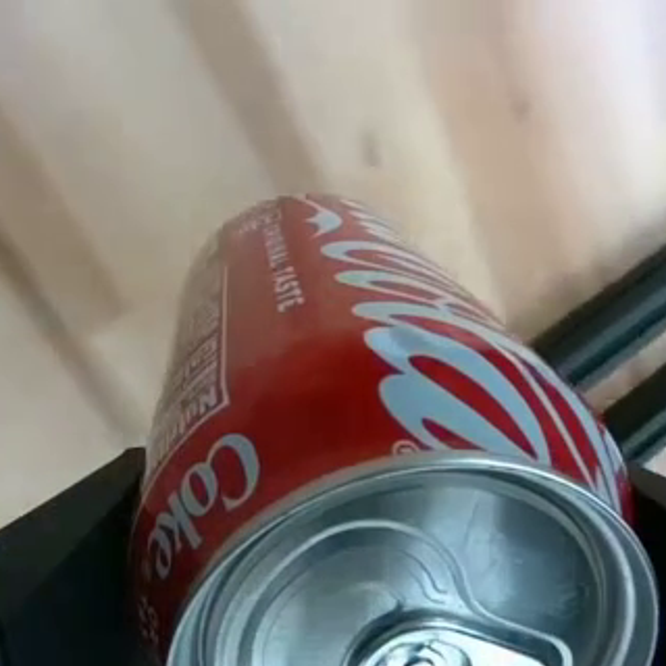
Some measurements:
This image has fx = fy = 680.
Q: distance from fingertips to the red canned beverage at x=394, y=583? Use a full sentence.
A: Distance from the claw tips to the red canned beverage at x=394, y=583 is estimated at 3.6 cm.
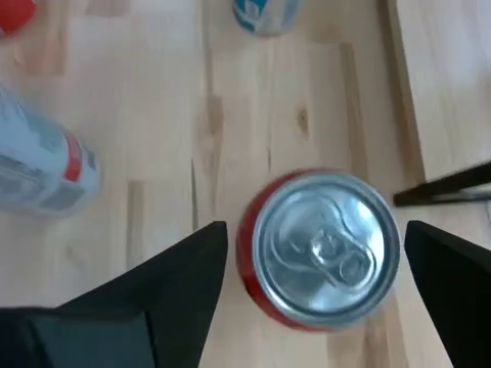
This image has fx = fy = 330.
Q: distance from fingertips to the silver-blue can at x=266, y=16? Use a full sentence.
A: Distance from the claw tips to the silver-blue can at x=266, y=16 is estimated at 19.3 cm.
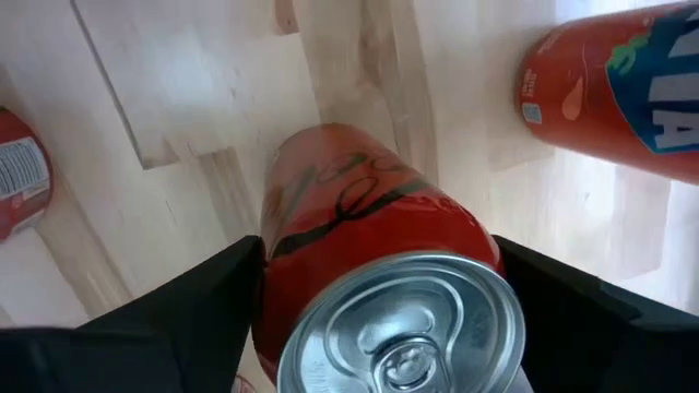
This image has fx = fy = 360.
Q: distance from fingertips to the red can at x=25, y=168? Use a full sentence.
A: Distance from the claw tips to the red can at x=25, y=168 is estimated at 14.0 cm.
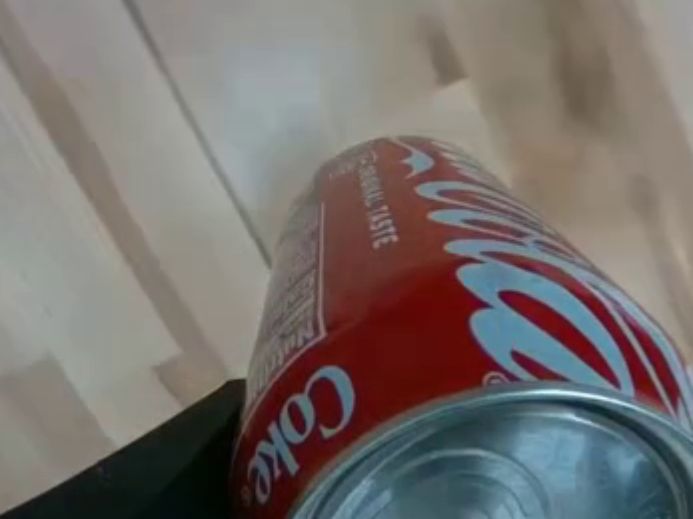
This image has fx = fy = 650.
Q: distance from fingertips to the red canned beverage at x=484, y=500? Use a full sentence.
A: Distance from the claw tips to the red canned beverage at x=484, y=500 is estimated at 3.3 cm.
